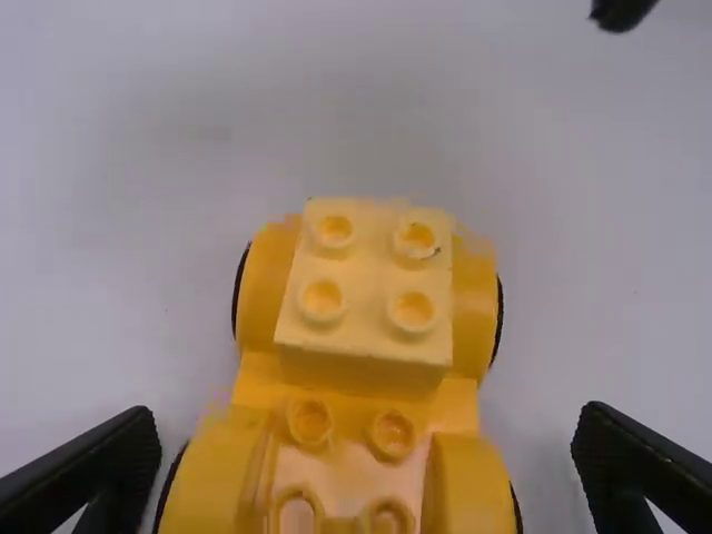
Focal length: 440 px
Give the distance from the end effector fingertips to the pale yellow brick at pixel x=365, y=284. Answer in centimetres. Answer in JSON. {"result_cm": 3.5}
